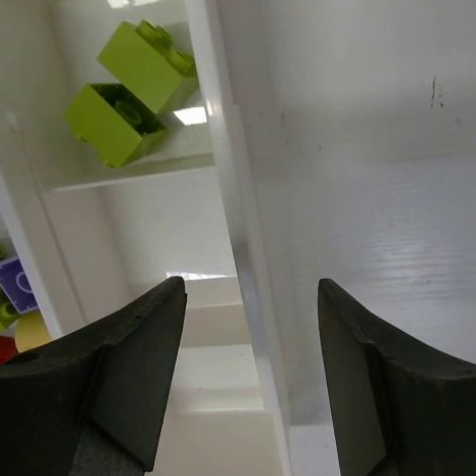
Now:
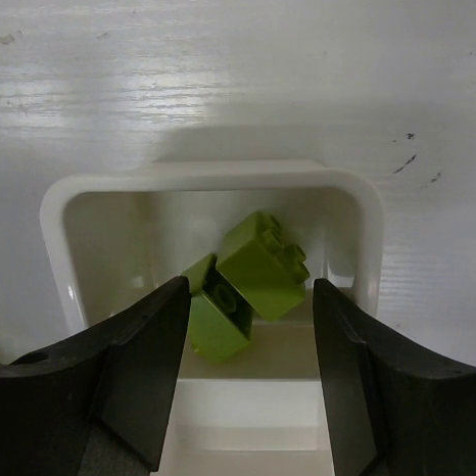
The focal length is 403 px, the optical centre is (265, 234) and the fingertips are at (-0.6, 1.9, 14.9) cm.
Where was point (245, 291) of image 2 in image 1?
[139, 91]
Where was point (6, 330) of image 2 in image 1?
out of view
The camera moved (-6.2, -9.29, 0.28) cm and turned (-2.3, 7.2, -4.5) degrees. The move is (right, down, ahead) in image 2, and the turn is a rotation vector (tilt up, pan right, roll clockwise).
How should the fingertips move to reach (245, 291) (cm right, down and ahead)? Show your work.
In image 1: (139, 91)
Lens distortion: small
Corrected for the turn = (139, 91) rotated by (2.3, -7.2, 4.5) degrees = (92, 53)
Shift in y = 53 - 291 = -238 px
Pixels from centre = 53 - 234 = -181 px
Depth = (focal length × move down - pixels from centre × move ahead) / shift = (403 × (-9.29) - (-181) × 0.28) / (-238) = (-3743.87 - (-50.68)) / (-238) = -3693.19 / (-238) = 15.5 cm
Right of the camera = (x - centre x) × depth / focal length = (245 - 265) × 15.5 / 403 = -0.8 cm
Down from the camera = (y - centre y) × depth / focal length = (291 - 234) × 15.5 / 403 = 2.2 cm
Offset = (right, down, depth) - fingertips = (-0.8, 2.2, 15.5) - (-0.6, 1.9, 14.9) = (-0.2, 0.3, 0.6) cm
Between the fingers? yes
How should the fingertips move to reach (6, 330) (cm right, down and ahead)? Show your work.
In image 1: out of view, so can't triangulate
Estimated depth ≈ 20.6 cm
Right of the camera ≈ -13.4 cm
Down from the camera ≈ 5.0 cm
Offset = (right, down, depth) - fingertips = (-13.4, 5.0, 20.6) - (-0.6, 1.9, 14.9) = (-12.8, 3.1, 5.7) cm
Between the fingers? no
